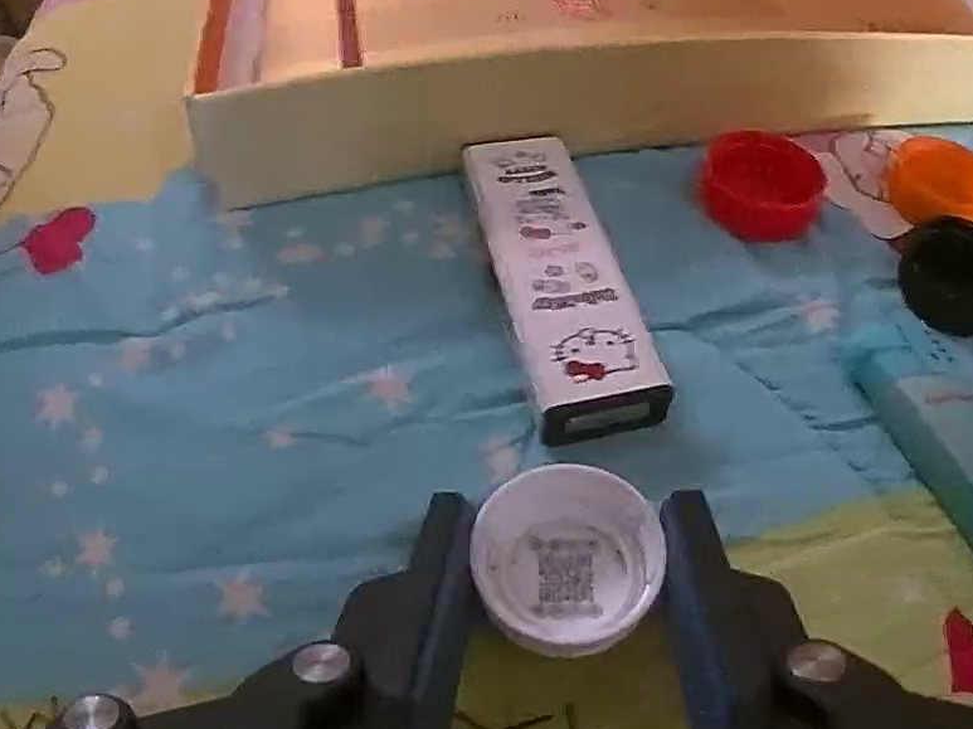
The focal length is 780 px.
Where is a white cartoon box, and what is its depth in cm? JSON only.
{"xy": [568, 293], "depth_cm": 15.1}
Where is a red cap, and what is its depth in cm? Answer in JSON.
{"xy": [763, 186], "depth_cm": 18.6}
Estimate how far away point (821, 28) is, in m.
0.25
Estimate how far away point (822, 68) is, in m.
0.19
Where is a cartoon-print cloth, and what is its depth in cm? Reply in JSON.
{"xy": [178, 319], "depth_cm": 15.0}
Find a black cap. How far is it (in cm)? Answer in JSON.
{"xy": [958, 275], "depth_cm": 16.4}
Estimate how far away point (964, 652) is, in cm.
11.7
